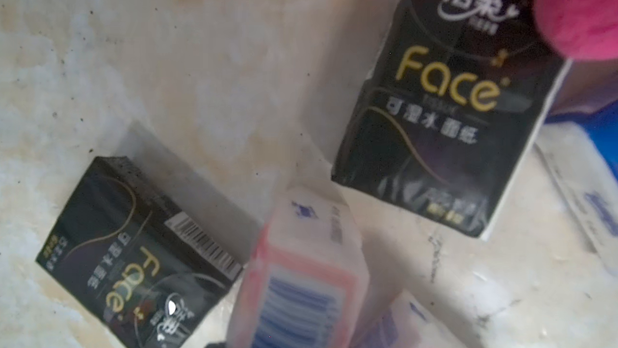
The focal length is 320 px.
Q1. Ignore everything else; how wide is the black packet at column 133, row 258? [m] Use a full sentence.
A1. From the image, the width of the black packet at column 133, row 258 is estimated at 0.060 m.

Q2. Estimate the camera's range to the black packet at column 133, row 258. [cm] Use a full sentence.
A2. The camera sees the black packet at column 133, row 258 at a depth of 10.9 cm.

